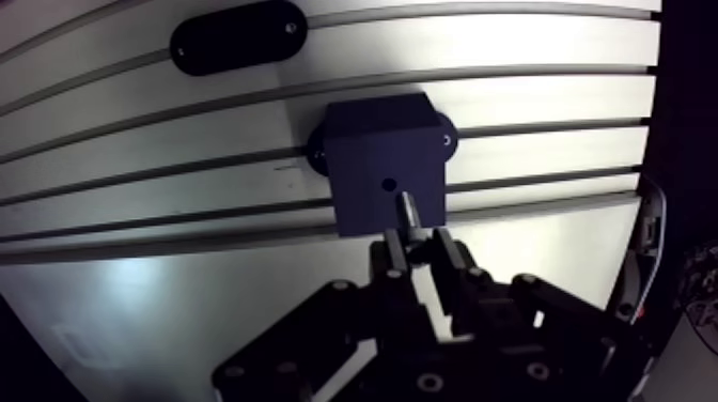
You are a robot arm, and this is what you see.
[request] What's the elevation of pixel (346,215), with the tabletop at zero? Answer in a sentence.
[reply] Its height is 6.9 centimetres.
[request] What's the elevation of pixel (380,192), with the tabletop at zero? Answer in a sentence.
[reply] Its height is 6.9 centimetres.
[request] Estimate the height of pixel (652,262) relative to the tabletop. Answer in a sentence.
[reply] Its height is 2.2 centimetres.
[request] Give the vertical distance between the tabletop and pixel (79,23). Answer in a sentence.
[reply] It's 0.0 centimetres up.
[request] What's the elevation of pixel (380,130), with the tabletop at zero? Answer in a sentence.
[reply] Its height is 6.4 centimetres.
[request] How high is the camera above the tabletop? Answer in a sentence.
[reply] The camera is at 30.1 centimetres.
